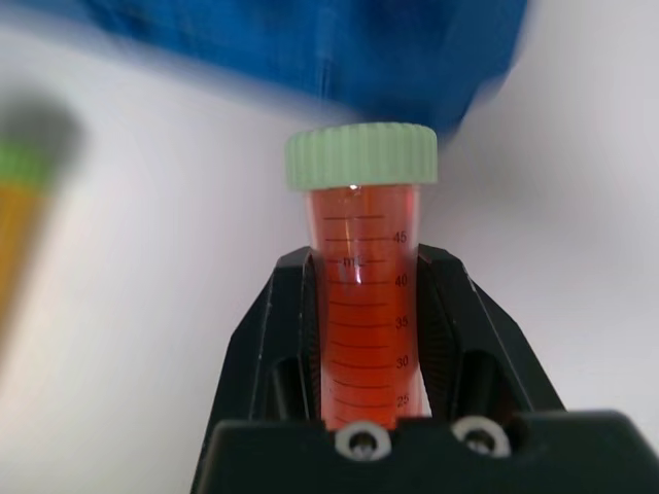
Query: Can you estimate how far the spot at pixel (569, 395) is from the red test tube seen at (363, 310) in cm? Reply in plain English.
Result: approx 11.6 cm
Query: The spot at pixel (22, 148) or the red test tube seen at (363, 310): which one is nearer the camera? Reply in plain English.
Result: That would be the red test tube seen at (363, 310).
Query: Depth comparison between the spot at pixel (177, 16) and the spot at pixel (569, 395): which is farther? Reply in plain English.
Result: Looks like the spot at pixel (569, 395).
